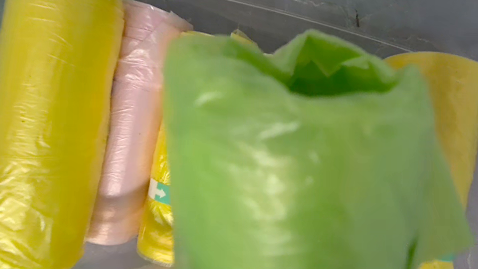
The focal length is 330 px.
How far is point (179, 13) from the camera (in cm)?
24.8
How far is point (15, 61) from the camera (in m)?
0.15
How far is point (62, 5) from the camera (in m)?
0.16
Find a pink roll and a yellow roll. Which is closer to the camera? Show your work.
Pink roll: pixel (153, 25), depth ≈ 19.7 cm
Yellow roll: pixel (33, 164), depth ≈ 15.5 cm
Compare the depths: 15.5 < 19.7
Closer: yellow roll
